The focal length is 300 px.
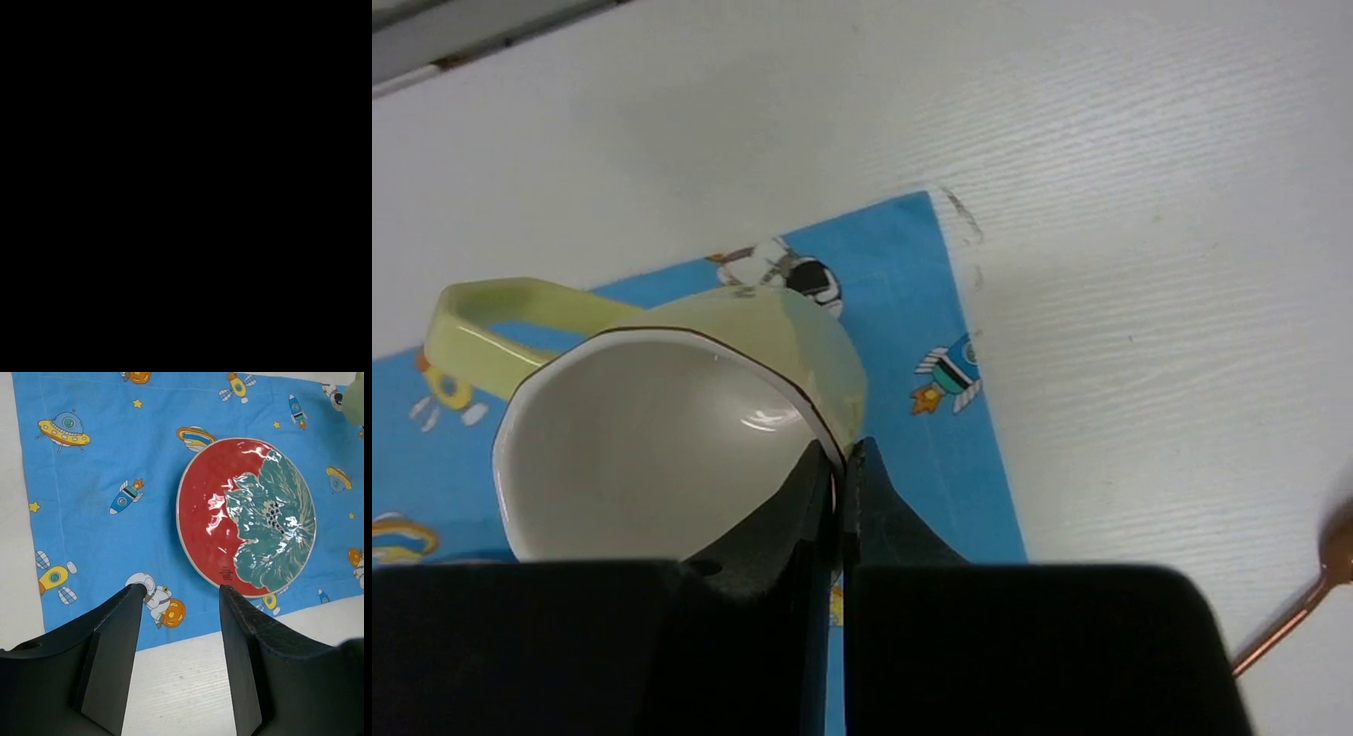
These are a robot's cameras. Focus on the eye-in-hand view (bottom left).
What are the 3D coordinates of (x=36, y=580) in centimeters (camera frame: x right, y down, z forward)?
(-15.7, 2.8, 32.4)

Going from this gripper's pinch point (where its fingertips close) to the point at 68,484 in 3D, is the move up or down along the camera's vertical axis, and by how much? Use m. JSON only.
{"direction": "up", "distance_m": 0.097}

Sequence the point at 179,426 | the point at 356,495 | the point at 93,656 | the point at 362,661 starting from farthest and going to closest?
1. the point at 356,495
2. the point at 179,426
3. the point at 93,656
4. the point at 362,661

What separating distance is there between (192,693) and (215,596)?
0.418 ft

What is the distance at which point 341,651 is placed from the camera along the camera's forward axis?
3.6 cm

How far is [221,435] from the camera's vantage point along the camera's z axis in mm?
413

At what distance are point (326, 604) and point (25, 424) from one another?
1.547ft

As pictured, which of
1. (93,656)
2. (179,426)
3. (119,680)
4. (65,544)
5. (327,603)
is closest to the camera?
(93,656)

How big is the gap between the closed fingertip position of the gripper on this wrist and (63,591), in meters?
0.225

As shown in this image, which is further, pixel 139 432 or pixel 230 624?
pixel 139 432

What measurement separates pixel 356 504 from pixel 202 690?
1.273 feet

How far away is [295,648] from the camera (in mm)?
68

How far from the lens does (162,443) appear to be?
1.256 ft

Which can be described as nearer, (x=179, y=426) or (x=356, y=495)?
(x=179, y=426)

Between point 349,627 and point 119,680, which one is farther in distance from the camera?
point 349,627

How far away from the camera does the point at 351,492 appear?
0.485m

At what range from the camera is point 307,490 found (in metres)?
0.427

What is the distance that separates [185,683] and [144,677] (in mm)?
54

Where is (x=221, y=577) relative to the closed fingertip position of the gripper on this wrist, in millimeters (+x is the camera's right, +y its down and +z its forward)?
(53, 11, 228)

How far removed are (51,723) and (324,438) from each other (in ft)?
1.757

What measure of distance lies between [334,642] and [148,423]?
42.0 centimetres

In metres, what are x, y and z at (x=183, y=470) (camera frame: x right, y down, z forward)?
(0.002, -0.108, 0.388)

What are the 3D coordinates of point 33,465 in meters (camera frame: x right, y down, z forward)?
(-0.164, -0.098, 0.332)

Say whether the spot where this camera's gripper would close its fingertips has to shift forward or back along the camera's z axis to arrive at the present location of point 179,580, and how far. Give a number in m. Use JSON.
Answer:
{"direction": "forward", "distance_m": 0.227}

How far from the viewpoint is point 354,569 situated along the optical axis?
0.473 meters

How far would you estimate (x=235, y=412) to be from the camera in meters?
0.424

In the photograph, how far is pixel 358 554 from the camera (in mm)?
478
